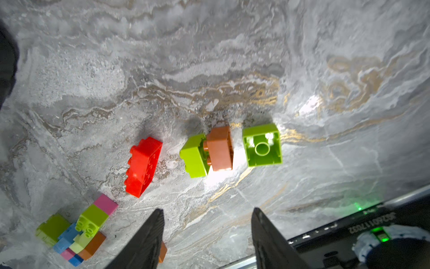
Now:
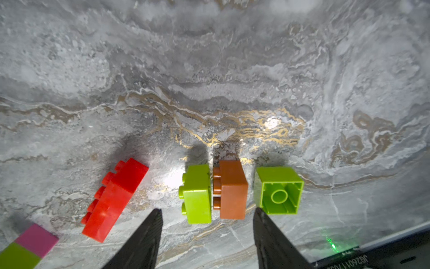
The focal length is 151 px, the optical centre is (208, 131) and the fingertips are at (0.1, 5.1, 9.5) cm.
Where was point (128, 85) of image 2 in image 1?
[137, 83]
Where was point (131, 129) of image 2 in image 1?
[145, 115]
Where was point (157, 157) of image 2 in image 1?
[166, 133]
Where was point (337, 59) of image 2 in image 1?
[292, 13]
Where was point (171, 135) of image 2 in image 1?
[172, 114]
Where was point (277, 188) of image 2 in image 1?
[258, 140]
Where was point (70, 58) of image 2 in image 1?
[102, 74]
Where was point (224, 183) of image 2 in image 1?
[208, 140]
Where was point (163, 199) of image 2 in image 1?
[178, 167]
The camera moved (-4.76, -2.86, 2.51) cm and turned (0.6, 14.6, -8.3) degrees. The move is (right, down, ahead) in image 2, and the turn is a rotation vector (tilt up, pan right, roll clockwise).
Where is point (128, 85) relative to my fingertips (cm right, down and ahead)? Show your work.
Same point in image 1: (137, 83)
Lens distortion: small
With the camera's turn undone = (137, 83) rotated by (-0.6, -14.6, 8.3) degrees = (92, 62)
Disparity in x = 92 - 128 = -36 px
Pixels from centre = 92 - 208 = -116 px
Depth = (focal length * move right - pixels from centre * move ahead) / disparity = (151 * (-4.76) - (-116) * 2.51) / (-36) = (-718.76 - (-291.16)) / (-36) = -427.6 / (-36) = 11.9 cm
Right of the camera ≈ -6.3 cm
Down from the camera ≈ -3.4 cm
From the fingertips = (right, down, depth) - fingertips = (-6.3, -3.4, 11.9) - (0.1, 5.1, 9.5) = (-6.4, -8.5, 2.4) cm
Would the fingertips close on that exact spot? no
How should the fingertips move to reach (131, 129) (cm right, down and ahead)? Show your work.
Same point in image 1: (145, 115)
Lens distortion: small
With the camera's turn undone = (145, 115) rotated by (-0.6, -14.6, 8.3) degrees = (97, 101)
Disparity in x = 97 - 131 = -34 px
Pixels from centre = 97 - 208 = -111 px
Depth = (focal length * move right - pixels from centre * move ahead) / disparity = (151 * (-4.76) - (-111) * 2.51) / (-34) = (-718.76 - (-278.61)) / (-34) = -440.15 / (-34) = 12.9 cm
Right of the camera = (x - centre x) * depth / focal length = (131 - 208) * 12.9 / 151 = -6.6 cm
Down from the camera = (y - centre y) * depth / focal length = (129 - 131) * 12.9 / 151 = -0.2 cm
From the fingertips = (right, down, depth) - fingertips = (-6.6, -0.2, 12.9) - (0.1, 5.1, 9.5) = (-6.7, -5.3, 3.4) cm
Would the fingertips close on that exact spot? no
